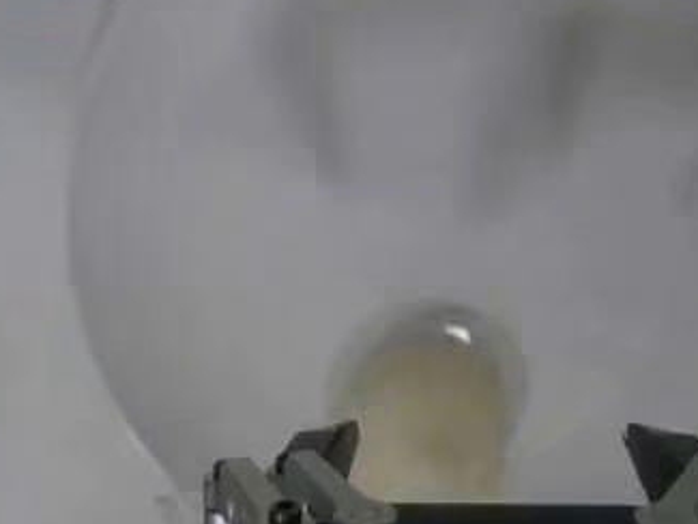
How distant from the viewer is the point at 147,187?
308mm

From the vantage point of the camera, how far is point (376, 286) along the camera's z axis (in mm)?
317

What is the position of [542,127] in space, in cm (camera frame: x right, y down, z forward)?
(8.5, -5.9, 30.1)

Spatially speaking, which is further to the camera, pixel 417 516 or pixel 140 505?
pixel 140 505

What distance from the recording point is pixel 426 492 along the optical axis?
1.054 ft

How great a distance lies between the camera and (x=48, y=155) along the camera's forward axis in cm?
31.0

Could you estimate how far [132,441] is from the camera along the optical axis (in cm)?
33.2

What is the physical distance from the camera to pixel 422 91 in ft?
0.98

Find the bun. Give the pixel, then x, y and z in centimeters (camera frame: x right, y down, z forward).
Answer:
(428, 391), at (3.7, 6.0, 32.2)

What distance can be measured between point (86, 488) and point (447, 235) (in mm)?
198

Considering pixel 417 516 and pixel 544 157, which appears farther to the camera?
pixel 544 157

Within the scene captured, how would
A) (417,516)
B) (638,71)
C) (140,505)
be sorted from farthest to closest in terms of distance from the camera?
(140,505), (638,71), (417,516)

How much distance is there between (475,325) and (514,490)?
0.285ft

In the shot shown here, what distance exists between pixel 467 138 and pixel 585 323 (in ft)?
0.34

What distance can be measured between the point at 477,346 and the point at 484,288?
2.7cm

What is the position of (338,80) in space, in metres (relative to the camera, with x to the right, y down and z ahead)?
(-0.003, -0.076, 0.300)

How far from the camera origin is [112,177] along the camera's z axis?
305 millimetres

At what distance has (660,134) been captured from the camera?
0.30 meters
